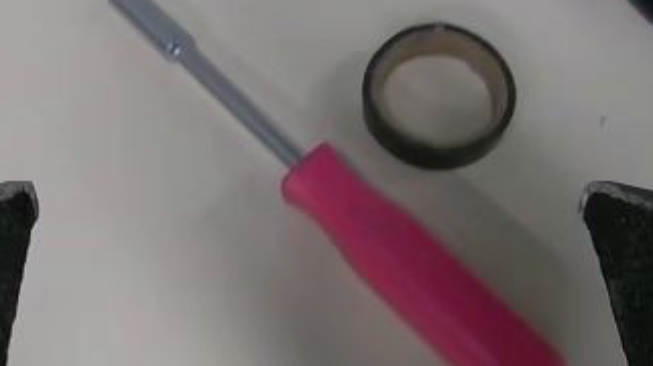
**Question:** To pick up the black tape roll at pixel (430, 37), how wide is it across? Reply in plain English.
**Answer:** Measured across, the black tape roll at pixel (430, 37) comes to 0.041 m.

